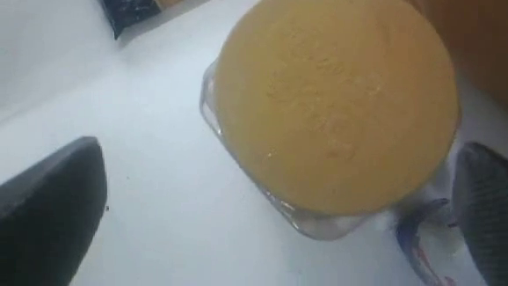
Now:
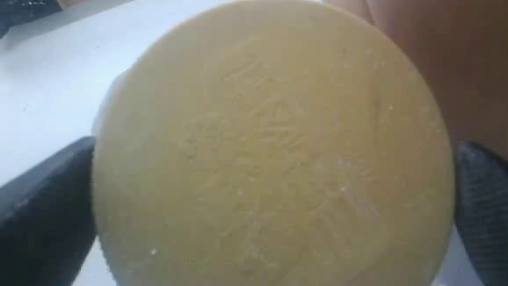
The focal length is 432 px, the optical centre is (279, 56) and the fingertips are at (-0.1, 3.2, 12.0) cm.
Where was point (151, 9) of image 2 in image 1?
[227, 4]
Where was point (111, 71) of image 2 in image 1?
[202, 54]
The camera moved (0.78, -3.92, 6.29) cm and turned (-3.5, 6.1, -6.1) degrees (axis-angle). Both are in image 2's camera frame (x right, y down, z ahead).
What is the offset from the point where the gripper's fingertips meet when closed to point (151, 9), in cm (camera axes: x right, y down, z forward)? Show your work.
Same point in image 1: (227, 4)
Lens distortion: small
Corrected for the turn = (227, 4) rotated by (3.5, -6.1, 6.1) degrees = (186, -32)
Disparity in y = -32 - 9 = -41 px
Pixels from centre = -32 - 56 = -88 px
Depth = (focal length * move down - pixels from centre * move ahead) / disparity = (432 * (-3.92) - (-88) * 6.29) / (-41) = (-1693.44 - (-553.52)) / (-41) = -1139.92 / (-41) = 27.8 cm
Right of the camera = (x - centre x) * depth / focal length = (151 - 279) * 27.8 / 432 = -8.2 cm
Down from the camera = (y - centre y) * depth / focal length = (9 - 56) * 27.8 / 432 = -3.0 cm
From the fingertips = (right, down, depth) - fingertips = (-8.2, -3.0, 27.8) - (-0.1, 3.2, 12.0) = (-8.1, -6.2, 15.8) cm
Between the fingers? no
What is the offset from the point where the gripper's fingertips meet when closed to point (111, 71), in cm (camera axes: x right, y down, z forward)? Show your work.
Same point in image 1: (202, 54)
Lens distortion: small
Corrected for the turn = (202, 54) rotated by (3.5, -6.1, 6.1) degrees = (155, 16)
Disparity in y = 16 - 71 = -55 px
Pixels from centre = 16 - 56 = -40 px
Depth = (focal length * move down - pixels from centre * move ahead) / disparity = (432 * (-3.92) - (-40) * 6.29) / (-55) = (-1693.44 - (-251.6)) / (-55) = -1441.84 / (-55) = 26.2 cm
Right of the camera = (x - centre x) * depth / focal length = (111 - 279) * 26.2 / 432 = -10.2 cm
Down from the camera = (y - centre y) * depth / focal length = (71 - 56) * 26.2 / 432 = 0.9 cm
From the fingertips = (right, down, depth) - fingertips = (-10.2, 0.9, 26.2) - (-0.1, 3.2, 12.0) = (-10.1, -2.3, 14.2) cm
Between the fingers? no
